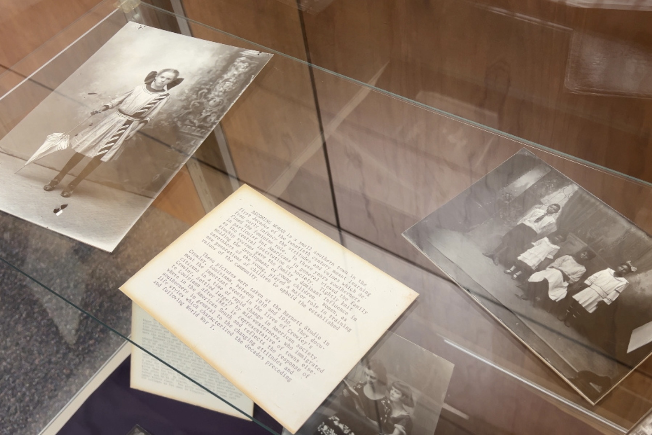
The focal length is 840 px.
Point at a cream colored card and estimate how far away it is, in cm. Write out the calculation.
Position in the image: (181, 362)
Endpoints: (132, 336), (245, 417)
Span in the image = √((245 - 132)² + (417 - 336)²) = 139 px
Real span ≈ 13.0 cm
Depth = focal length · real span / span in the image = 840 · 13.0 / 139 = 78.6 cm
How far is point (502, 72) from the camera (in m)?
0.979
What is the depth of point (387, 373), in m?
0.738
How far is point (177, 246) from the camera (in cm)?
80.9
